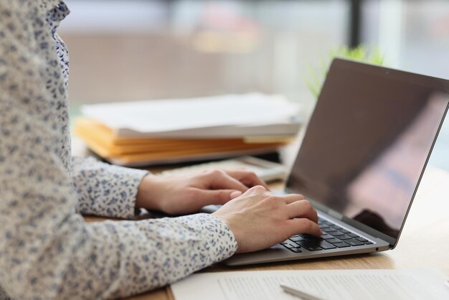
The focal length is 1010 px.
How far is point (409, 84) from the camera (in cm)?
110.5
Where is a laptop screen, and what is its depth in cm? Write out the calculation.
Pixel: (370, 143)
Edges: (340, 213), (400, 72)
Size in the image = sqrt((400 - 340)^2 + (213 - 72)^2) = 153 px
Real size ≈ 17.2 cm
Distance = focal length * real size / size in the image = 1010 * 17.2 / 153 = 113.5 cm
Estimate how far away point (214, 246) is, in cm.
97.1
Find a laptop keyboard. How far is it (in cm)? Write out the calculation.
Pixel: (325, 239)
Edges: (280, 242), (371, 242)
Size in the image = 371 - 280 = 91 px
Real size ≈ 9.4 cm
Distance = focal length * real size / size in the image = 1010 * 9.4 / 91 = 104.3 cm
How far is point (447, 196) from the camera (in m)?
1.231
